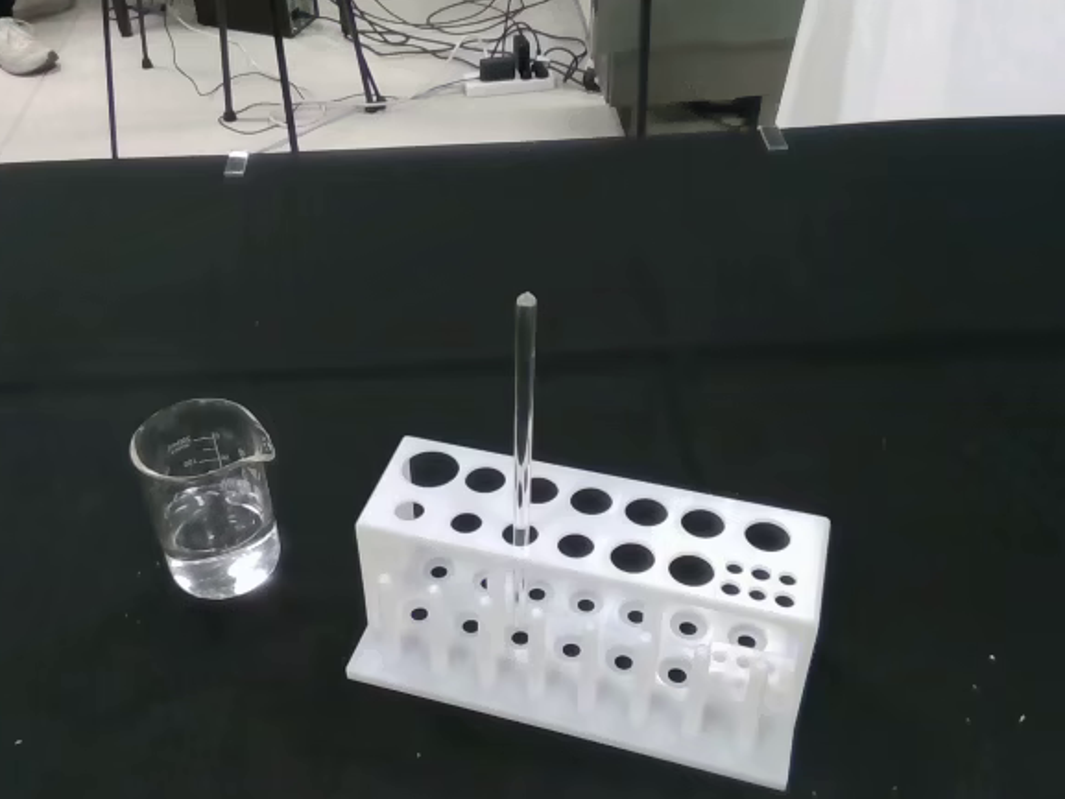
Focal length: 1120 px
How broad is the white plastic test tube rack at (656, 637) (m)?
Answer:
About 0.130 m, judging by the image.
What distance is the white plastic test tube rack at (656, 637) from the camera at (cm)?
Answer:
That's 54.1 cm.
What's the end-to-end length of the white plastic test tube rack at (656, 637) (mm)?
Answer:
It's 226 mm long.
